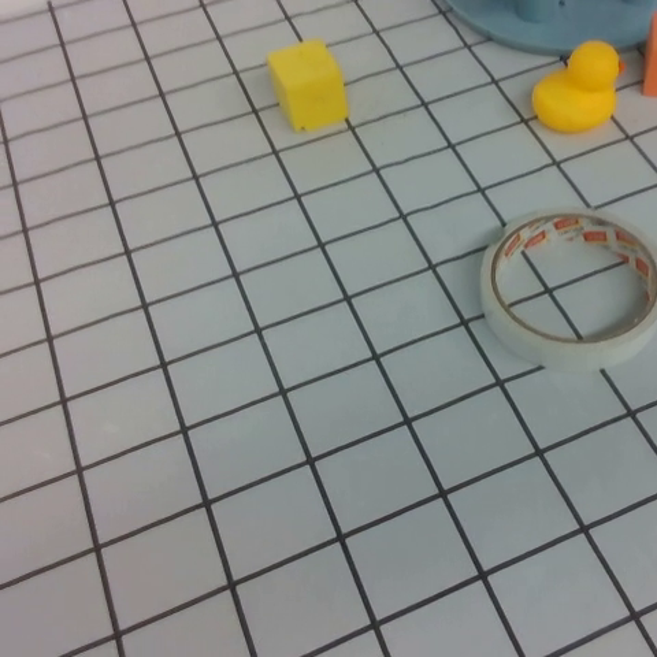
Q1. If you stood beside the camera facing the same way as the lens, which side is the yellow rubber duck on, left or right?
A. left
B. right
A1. B. right

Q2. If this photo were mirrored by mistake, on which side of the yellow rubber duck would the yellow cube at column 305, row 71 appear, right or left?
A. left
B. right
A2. B. right

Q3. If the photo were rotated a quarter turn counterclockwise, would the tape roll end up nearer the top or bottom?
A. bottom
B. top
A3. B. top

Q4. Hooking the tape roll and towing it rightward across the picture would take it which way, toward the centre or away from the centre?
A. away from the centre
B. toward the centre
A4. A. away from the centre

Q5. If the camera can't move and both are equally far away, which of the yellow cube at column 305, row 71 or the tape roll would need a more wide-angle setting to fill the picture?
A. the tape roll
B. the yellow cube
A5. A. the tape roll

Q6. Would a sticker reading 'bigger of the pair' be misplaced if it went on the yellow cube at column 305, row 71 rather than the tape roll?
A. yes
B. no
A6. A. yes

